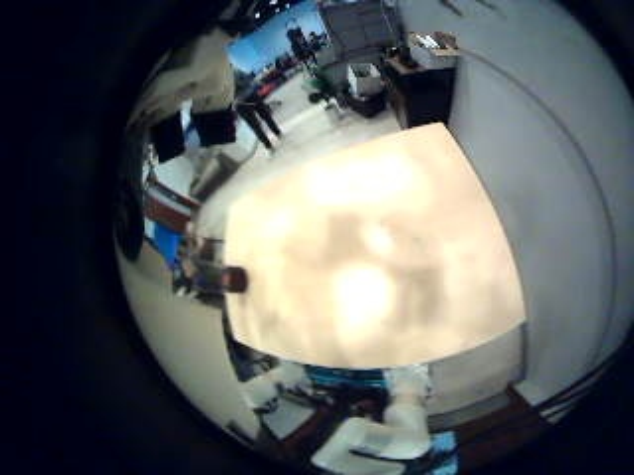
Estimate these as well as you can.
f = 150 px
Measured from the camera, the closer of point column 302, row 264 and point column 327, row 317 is point column 327, row 317.
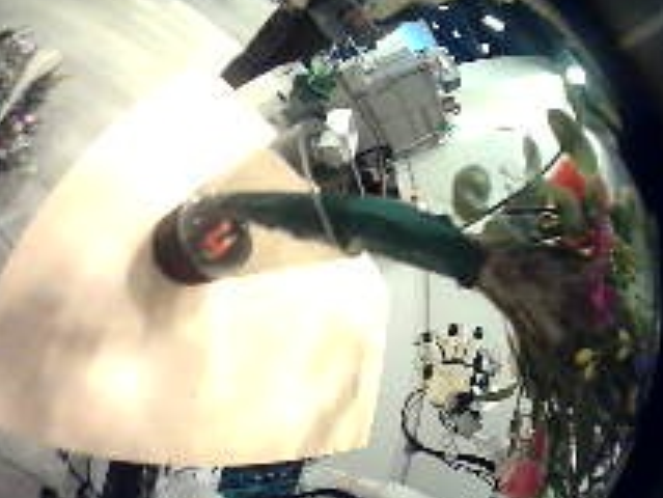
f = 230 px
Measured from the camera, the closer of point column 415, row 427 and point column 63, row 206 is point column 63, row 206.
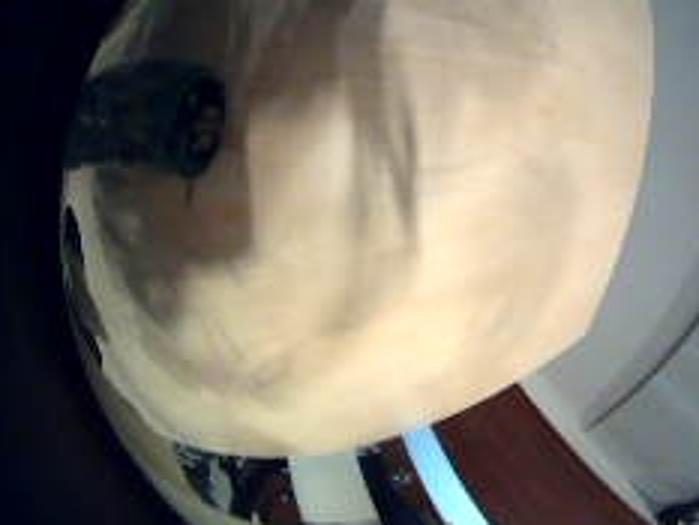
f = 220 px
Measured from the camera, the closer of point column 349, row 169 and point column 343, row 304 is point column 349, row 169.
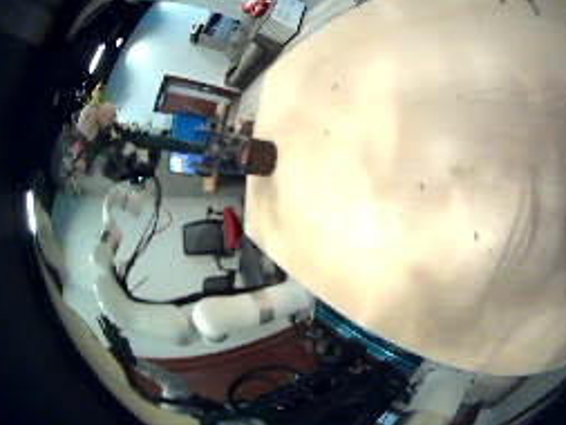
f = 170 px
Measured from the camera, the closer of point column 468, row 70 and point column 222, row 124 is point column 468, row 70.
